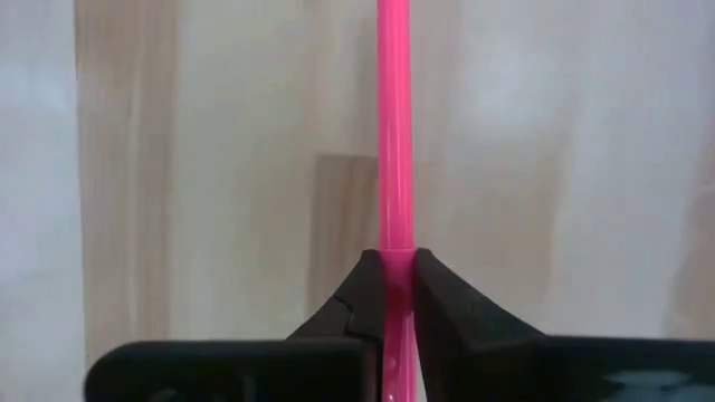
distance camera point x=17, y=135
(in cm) 13.4 centimetres.
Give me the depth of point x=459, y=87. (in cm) The depth is 12.2 centimetres.
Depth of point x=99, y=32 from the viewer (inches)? About 5.0 inches.
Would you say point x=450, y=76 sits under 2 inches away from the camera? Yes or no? No
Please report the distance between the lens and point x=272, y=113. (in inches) Somewhere near 5.0 inches.
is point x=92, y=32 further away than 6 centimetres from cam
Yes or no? Yes
